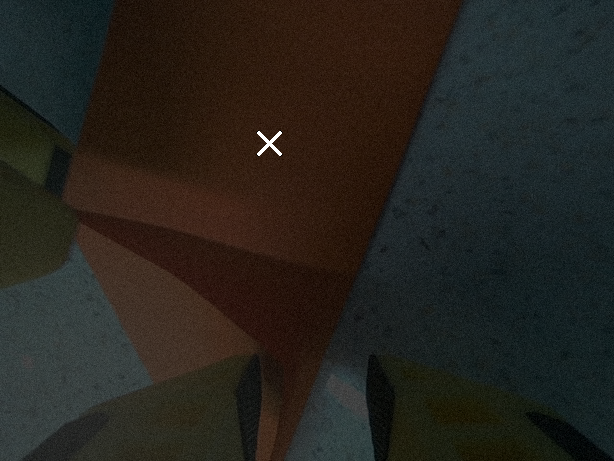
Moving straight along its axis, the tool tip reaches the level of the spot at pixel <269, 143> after 5.6 centimeters.
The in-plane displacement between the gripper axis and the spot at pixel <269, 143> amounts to 1.5 centimeters left and 4.4 centimeters up.
